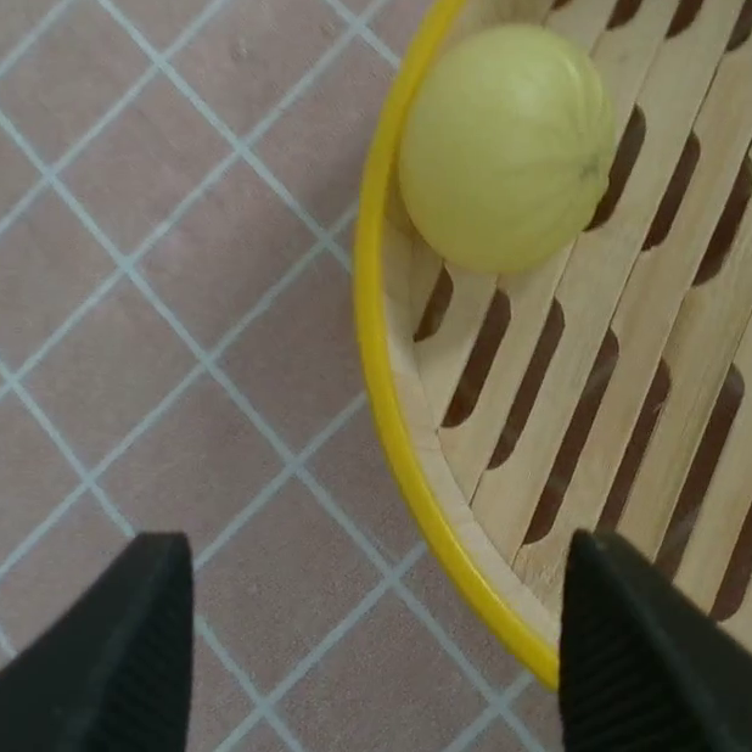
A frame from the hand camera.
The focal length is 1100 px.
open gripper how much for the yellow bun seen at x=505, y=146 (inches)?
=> 1.9
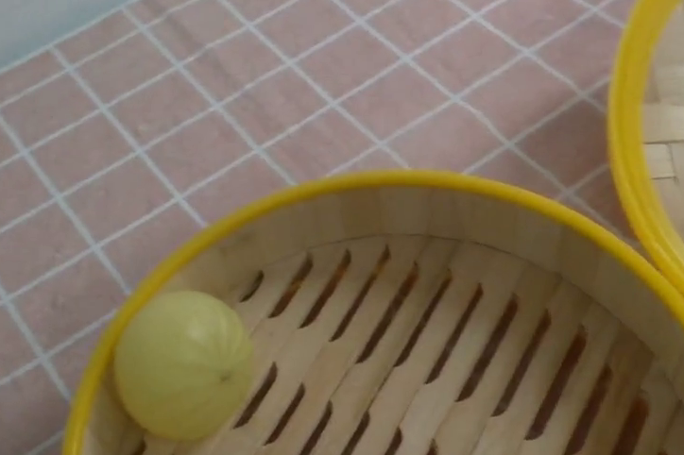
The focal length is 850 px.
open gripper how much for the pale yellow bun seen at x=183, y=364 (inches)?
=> 2.1
